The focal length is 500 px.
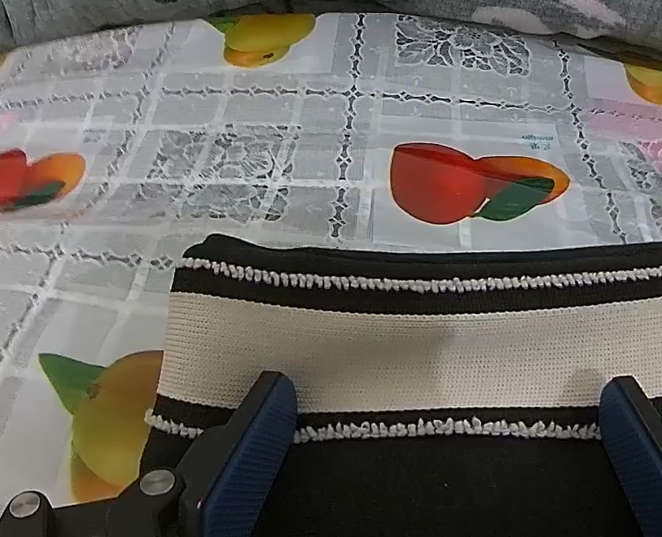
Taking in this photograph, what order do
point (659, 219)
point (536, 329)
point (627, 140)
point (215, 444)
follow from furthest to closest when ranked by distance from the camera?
point (627, 140), point (659, 219), point (536, 329), point (215, 444)

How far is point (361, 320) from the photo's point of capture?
120 mm

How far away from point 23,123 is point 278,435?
281 millimetres

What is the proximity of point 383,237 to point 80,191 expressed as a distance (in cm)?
15.9

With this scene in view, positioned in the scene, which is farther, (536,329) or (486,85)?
(486,85)

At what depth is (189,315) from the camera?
0.12m

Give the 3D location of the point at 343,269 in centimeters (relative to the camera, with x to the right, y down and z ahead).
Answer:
(0.3, 0.0, 12.3)

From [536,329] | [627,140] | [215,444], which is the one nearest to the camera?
[215,444]

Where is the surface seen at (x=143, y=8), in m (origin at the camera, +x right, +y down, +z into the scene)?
(-0.141, -0.176, 0.302)

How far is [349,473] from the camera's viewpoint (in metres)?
0.11

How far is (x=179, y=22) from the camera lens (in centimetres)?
29.6

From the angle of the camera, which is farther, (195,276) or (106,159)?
(106,159)

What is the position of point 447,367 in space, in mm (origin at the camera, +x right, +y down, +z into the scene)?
(27, 24, 114)

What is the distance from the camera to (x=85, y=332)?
0.17m

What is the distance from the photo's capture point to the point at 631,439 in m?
0.08

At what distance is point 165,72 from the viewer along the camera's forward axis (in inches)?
10.86

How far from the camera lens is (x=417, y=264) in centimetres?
12.1

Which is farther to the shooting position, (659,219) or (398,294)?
(659,219)

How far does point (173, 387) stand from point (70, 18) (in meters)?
0.34

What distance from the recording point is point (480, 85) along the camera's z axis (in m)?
0.26

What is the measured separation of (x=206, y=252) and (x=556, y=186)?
0.530ft

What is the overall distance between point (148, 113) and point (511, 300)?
22.9 cm
